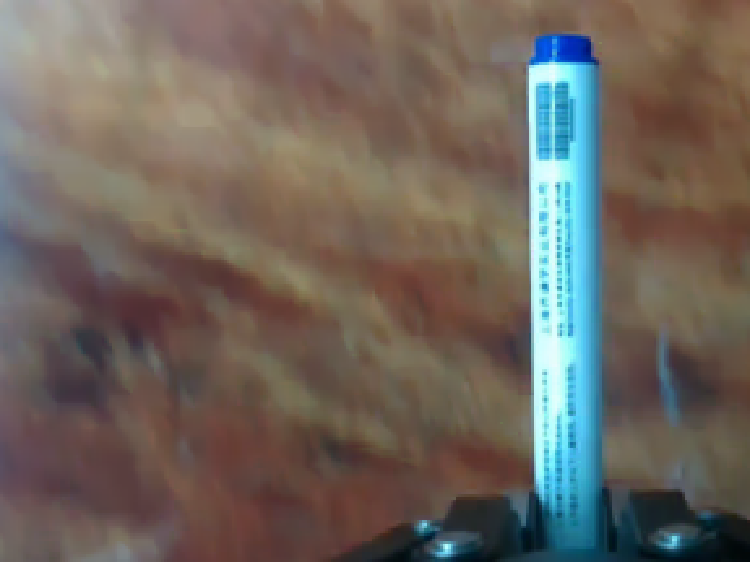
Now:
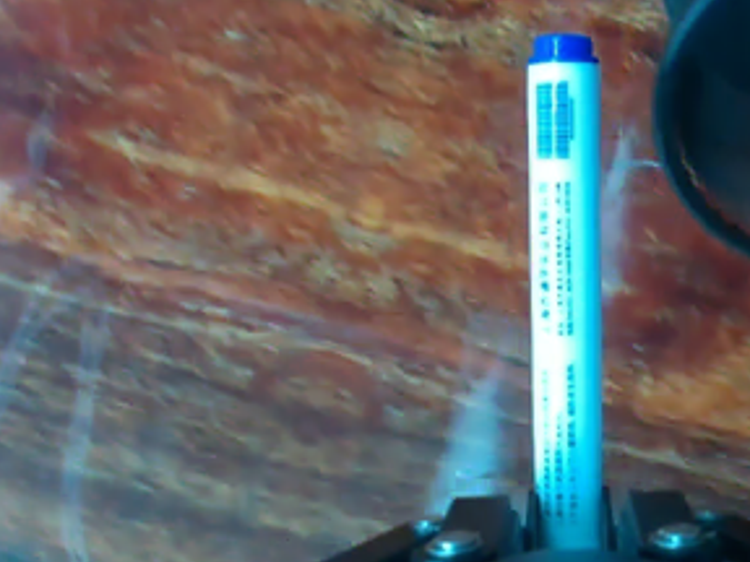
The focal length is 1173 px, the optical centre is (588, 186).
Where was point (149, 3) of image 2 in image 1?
[302, 551]
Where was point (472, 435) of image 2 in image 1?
out of view
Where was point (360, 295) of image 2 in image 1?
out of view
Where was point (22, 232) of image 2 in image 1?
out of view
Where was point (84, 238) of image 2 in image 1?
out of view
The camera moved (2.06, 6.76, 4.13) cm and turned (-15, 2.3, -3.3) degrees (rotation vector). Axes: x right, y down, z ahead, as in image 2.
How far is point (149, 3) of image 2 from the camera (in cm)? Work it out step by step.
In image 1: (302, 551)
Lens distortion: small
Without the rotation = (302, 551) rotated by (15, -2.3, 3.3) degrees = (254, 217)
Shift in y = 217 - 3 = 214 px
Pixels from centre = 217 - 186 = 31 px
Depth = (focal length · move down - pixels from centre · move ahead) / shift = (1173 · 6.76 - 31 · 4.13) / 214 = (7929.48 - 128.03) / 214 = 7801.45 / 214 = 36.5 cm
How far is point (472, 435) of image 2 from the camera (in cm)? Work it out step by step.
In image 1: out of view, so can't triangulate
Depth ≈ 44.6 cm
